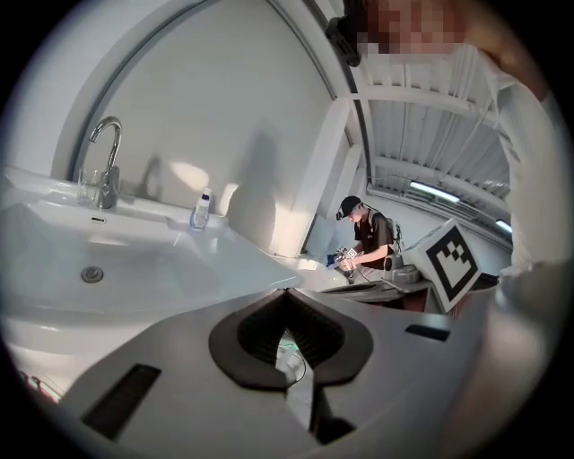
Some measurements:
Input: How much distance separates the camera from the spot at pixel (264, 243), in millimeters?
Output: 1170 millimeters
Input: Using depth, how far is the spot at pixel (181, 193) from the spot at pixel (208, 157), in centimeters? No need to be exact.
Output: 22 centimeters
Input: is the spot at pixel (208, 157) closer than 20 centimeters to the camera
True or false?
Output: False
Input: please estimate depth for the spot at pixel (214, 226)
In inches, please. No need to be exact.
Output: 22 inches
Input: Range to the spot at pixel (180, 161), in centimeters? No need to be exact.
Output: 49 centimeters
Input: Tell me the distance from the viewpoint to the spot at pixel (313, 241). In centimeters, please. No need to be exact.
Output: 211 centimeters
